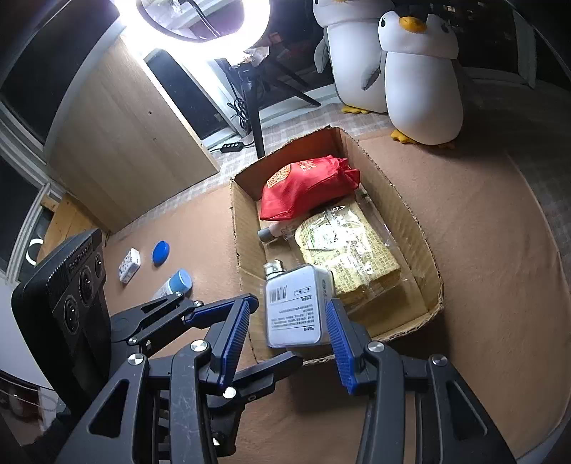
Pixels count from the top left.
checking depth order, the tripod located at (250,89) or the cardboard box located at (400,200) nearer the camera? the cardboard box
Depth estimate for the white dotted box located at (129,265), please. ~16.9 in
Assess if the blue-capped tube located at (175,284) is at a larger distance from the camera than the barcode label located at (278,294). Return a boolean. true
